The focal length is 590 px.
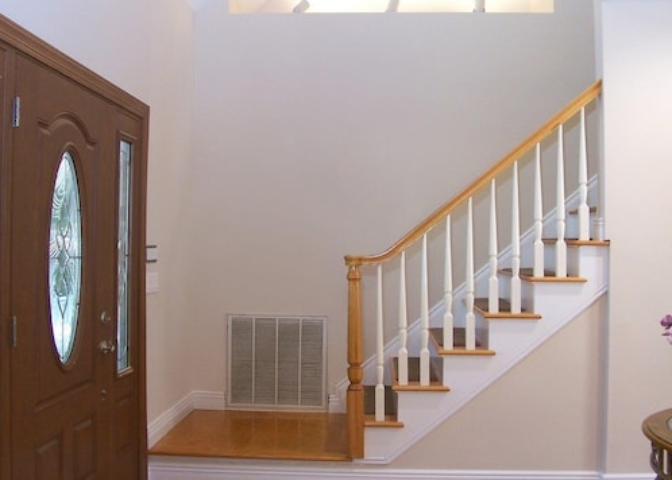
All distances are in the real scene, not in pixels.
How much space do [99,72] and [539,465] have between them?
3.13 metres

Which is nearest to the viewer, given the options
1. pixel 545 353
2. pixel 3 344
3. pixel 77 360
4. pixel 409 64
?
pixel 3 344

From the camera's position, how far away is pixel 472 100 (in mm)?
4251

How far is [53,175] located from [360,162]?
7.34ft

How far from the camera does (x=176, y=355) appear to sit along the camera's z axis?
4.11 m

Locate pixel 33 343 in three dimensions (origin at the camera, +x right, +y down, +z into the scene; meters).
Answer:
(-1.19, 0.41, 2.41)

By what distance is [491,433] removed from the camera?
10.9ft

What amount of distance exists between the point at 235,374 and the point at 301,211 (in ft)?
4.19

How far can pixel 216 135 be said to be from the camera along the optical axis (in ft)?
14.4

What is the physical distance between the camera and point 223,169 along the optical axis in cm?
438

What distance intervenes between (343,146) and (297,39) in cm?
84

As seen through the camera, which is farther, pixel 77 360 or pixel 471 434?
pixel 471 434

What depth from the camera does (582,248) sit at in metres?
3.26

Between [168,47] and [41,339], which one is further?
[168,47]

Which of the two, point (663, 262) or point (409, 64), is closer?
point (663, 262)

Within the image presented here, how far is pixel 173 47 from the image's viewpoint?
3.97 m

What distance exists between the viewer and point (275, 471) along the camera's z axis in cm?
342

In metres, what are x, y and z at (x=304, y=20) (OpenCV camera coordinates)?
(-0.23, -1.58, 4.33)

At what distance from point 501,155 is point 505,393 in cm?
174

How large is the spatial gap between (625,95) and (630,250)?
866mm

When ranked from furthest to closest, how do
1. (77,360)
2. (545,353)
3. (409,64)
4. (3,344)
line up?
(409,64), (545,353), (77,360), (3,344)

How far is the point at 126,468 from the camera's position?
327cm

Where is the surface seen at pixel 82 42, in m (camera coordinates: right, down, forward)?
(-1.16, -0.91, 2.80)
